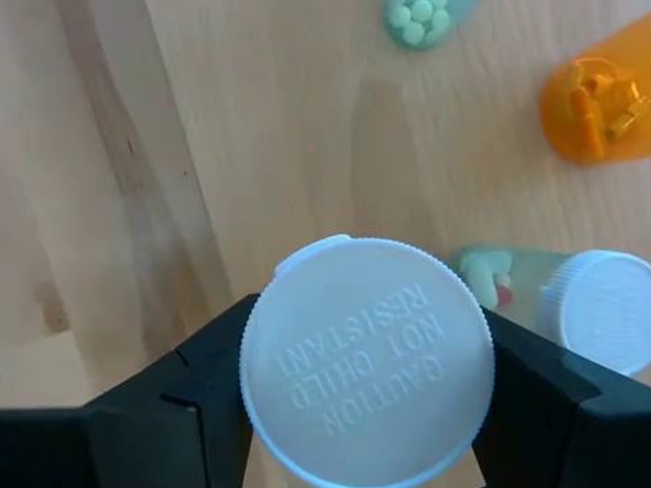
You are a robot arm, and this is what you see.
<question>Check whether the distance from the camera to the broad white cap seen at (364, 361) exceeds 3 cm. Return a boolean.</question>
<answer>True</answer>
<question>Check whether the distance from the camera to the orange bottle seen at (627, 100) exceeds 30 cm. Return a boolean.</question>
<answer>False</answer>
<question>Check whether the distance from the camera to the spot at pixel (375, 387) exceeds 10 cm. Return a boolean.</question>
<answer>False</answer>
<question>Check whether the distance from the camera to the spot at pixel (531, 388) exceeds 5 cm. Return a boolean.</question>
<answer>True</answer>
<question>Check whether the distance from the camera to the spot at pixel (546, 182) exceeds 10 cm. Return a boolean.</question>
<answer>True</answer>
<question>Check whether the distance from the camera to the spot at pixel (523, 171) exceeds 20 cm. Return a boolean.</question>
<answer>False</answer>
